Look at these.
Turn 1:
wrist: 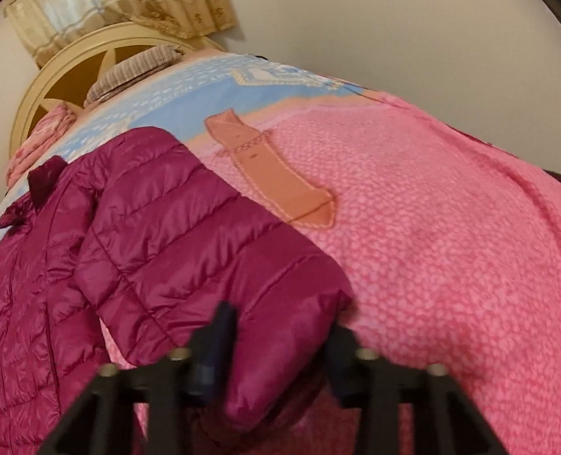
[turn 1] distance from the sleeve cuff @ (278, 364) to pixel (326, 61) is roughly 168 cm
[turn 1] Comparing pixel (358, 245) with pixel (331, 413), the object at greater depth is pixel (358, 245).
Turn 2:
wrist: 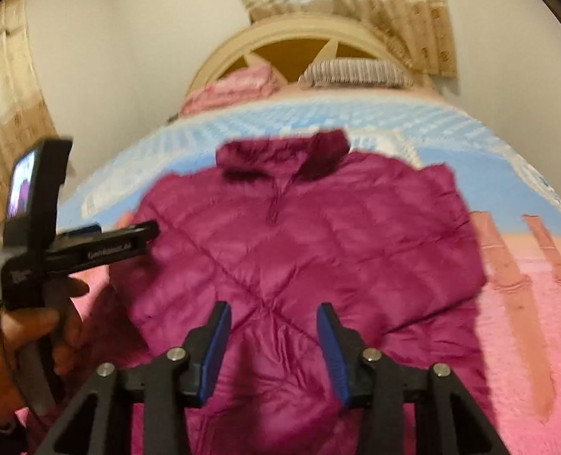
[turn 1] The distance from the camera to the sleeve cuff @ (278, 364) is 9 cm.
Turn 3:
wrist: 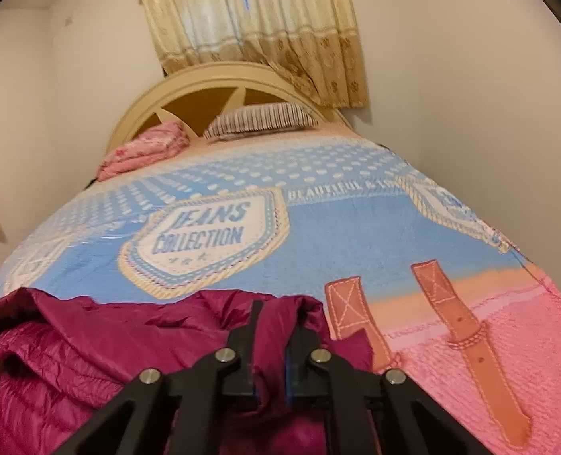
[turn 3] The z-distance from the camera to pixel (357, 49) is 130 cm.
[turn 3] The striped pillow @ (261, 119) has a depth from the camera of 128 cm.
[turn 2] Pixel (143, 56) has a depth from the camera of 153 cm.
